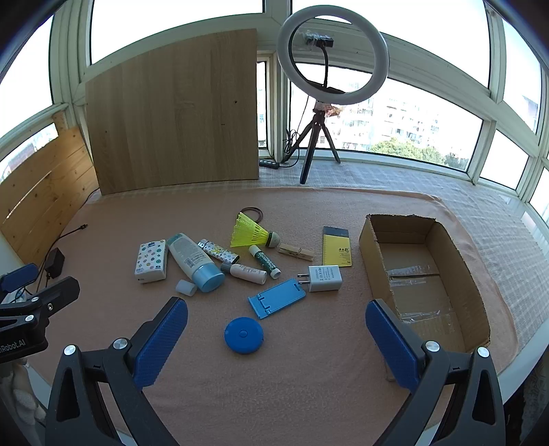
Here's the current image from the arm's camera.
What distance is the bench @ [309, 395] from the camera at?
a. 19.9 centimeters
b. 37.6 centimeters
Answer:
a
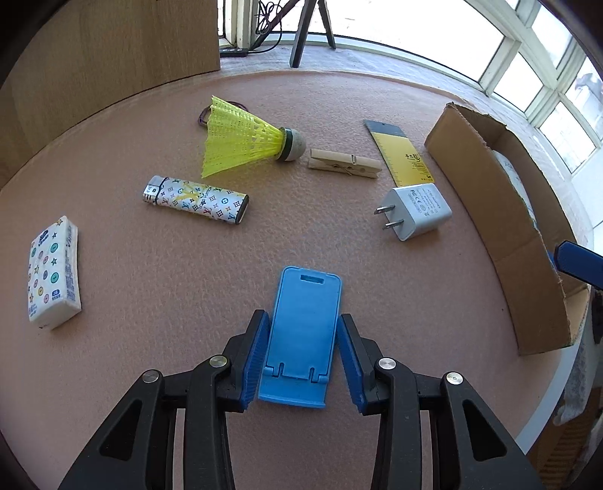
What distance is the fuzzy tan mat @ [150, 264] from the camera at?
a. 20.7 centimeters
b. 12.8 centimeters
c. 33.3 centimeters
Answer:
b
